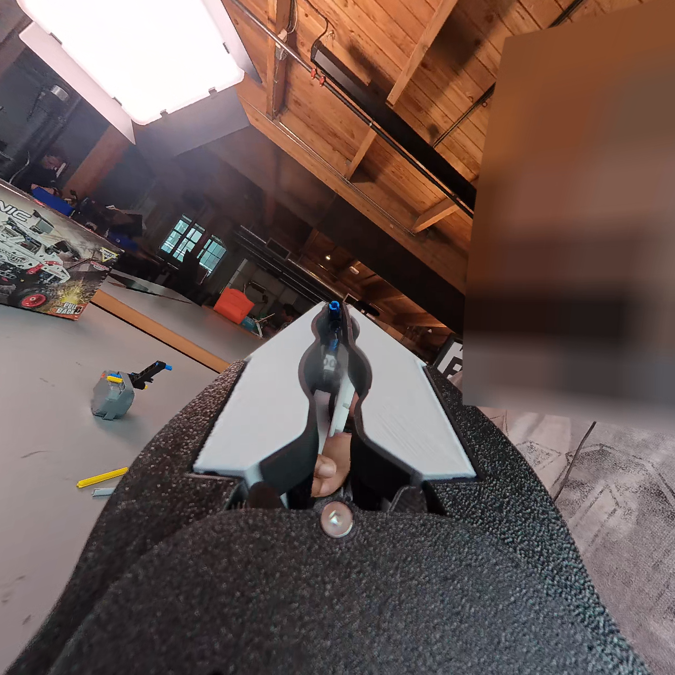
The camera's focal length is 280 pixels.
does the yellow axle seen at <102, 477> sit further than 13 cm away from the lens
Yes.
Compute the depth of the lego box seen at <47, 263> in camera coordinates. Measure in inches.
15.7 in, roughly.
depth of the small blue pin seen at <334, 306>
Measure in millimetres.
137 mm from the camera.
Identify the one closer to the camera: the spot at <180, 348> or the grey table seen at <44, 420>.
The grey table seen at <44, 420> is the nearer one.
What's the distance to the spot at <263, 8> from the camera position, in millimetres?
Roughly 2744 mm from the viewpoint.
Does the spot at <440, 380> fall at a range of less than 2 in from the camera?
No.
